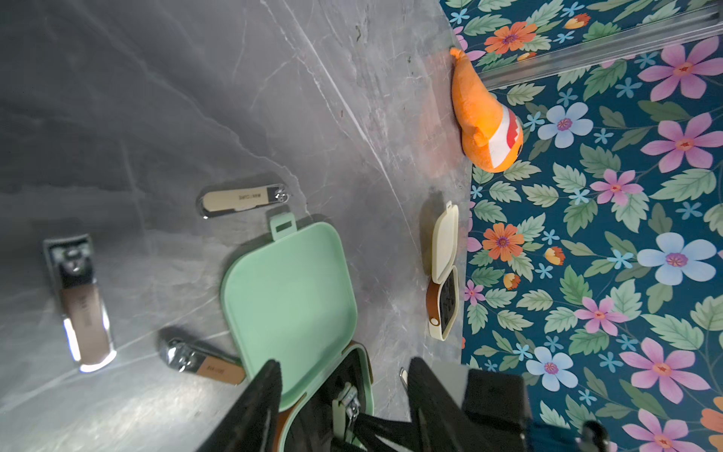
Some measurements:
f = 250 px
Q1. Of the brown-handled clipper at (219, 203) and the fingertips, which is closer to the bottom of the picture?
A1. The fingertips

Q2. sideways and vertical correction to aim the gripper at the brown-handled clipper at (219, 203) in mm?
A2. left 75, up 34

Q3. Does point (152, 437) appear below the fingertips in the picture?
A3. Yes

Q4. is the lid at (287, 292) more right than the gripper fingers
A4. No

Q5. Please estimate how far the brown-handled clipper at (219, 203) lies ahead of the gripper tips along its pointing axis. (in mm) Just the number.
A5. 74

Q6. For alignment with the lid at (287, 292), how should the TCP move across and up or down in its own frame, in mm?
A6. left 47, down 40

